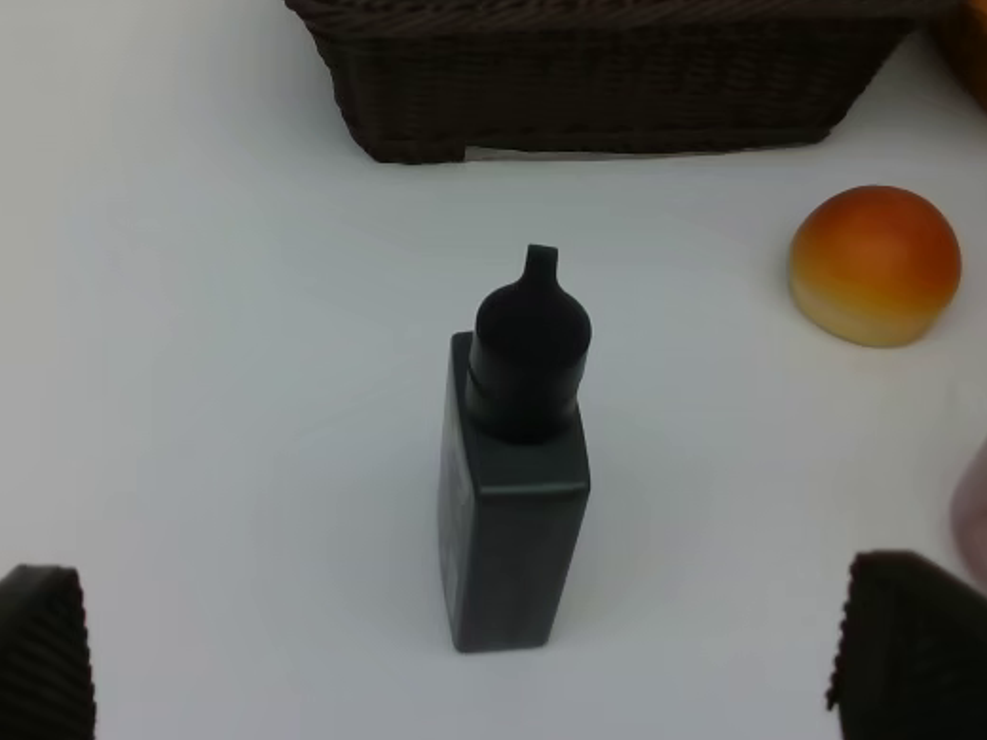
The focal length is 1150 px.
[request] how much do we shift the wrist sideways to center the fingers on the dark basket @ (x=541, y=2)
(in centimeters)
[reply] right 4.2cm
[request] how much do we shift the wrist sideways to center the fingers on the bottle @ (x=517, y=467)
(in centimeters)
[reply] right 2.0cm
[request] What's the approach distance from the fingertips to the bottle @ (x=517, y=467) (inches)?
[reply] ~6.1in
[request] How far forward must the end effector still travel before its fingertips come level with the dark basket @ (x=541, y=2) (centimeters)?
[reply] ~36.2cm
